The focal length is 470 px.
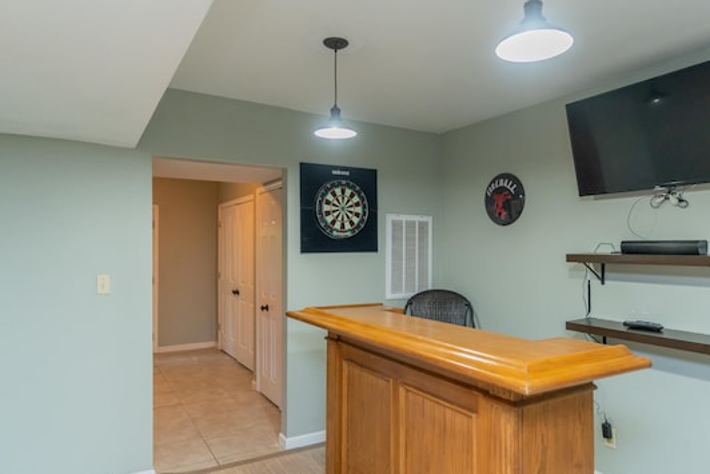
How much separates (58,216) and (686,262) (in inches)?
136

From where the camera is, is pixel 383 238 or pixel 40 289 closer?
pixel 40 289

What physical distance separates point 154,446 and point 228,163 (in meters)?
2.13

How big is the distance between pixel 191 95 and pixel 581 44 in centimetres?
242

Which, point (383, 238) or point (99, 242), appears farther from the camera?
point (383, 238)

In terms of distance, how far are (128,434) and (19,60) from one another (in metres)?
2.26

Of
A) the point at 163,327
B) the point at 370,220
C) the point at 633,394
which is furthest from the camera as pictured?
the point at 163,327

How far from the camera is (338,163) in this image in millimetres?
3729

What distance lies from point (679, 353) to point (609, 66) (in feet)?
5.45

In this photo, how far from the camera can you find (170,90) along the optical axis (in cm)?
317

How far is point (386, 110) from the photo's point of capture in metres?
3.56

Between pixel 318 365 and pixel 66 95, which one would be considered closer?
pixel 66 95

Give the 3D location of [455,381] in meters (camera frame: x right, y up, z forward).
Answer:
(0.34, -0.49, 1.57)

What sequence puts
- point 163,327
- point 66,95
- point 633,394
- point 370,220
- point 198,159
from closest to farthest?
point 66,95 < point 633,394 < point 198,159 < point 370,220 < point 163,327

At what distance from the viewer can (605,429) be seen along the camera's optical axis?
283cm

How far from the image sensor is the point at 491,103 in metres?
3.35

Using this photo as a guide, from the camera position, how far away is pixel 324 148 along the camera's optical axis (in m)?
3.68

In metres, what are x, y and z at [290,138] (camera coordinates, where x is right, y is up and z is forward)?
(-0.48, 0.74, 3.56)

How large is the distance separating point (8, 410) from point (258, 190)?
8.42 feet

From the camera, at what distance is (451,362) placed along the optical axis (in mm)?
1414

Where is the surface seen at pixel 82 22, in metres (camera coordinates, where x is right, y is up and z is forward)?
(-0.82, 0.64, 1.46)

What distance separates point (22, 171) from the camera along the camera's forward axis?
280 centimetres

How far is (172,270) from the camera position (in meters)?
6.56
